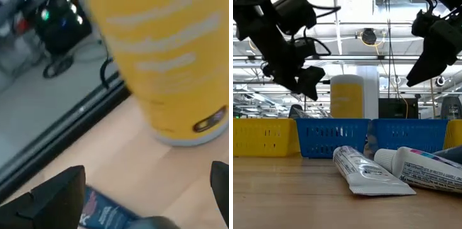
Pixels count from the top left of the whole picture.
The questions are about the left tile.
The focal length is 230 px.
1. How far do I shift left or right to line up with the dark tube at (109, 217) (inches)? A rough figure will do. Tell me briefly.
Estimate: 1 in to the left.
2. In the camera on the hand, the dark tube at (109, 217) is how much up or down from the gripper center line (inches)? A rough figure will do. Tell me briefly.
You need 4 in down.
3. Would the gripper still be short of the dark tube at (109, 217) after advancing 2 in in the direction it points? Reply YES or NO.
YES
